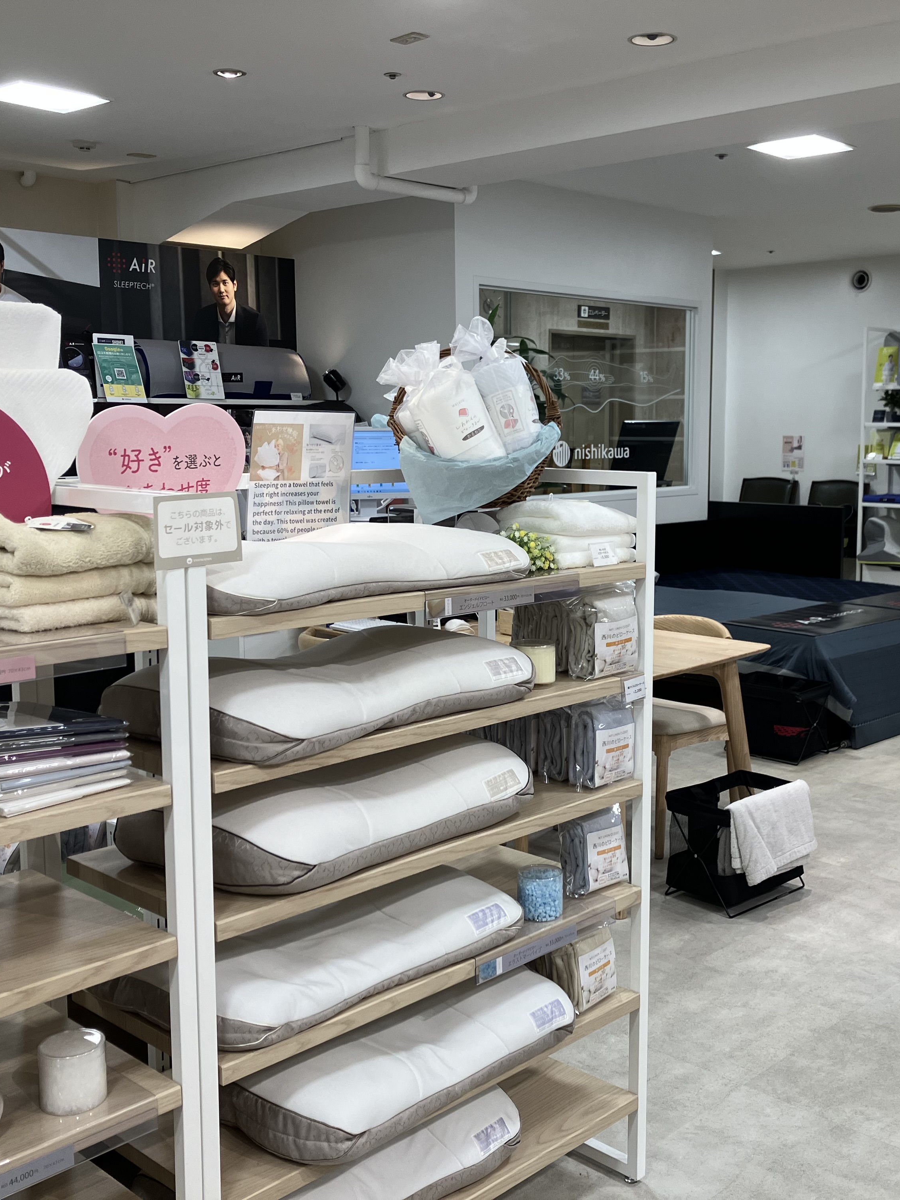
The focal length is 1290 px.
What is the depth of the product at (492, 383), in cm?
227.0
